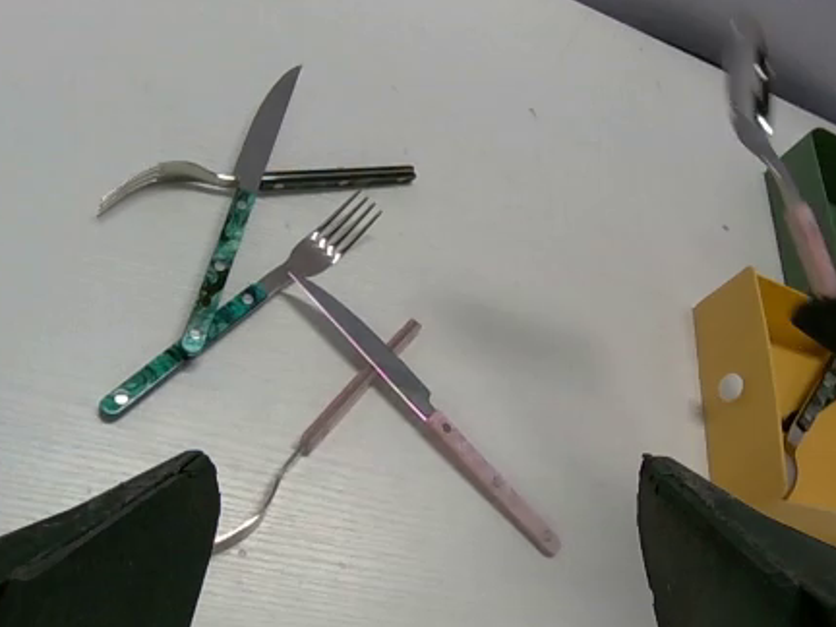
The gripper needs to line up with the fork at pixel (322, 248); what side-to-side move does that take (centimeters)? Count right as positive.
-8.1

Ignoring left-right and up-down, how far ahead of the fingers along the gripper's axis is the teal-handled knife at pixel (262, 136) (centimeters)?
36.4

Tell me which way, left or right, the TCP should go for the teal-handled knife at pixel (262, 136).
left

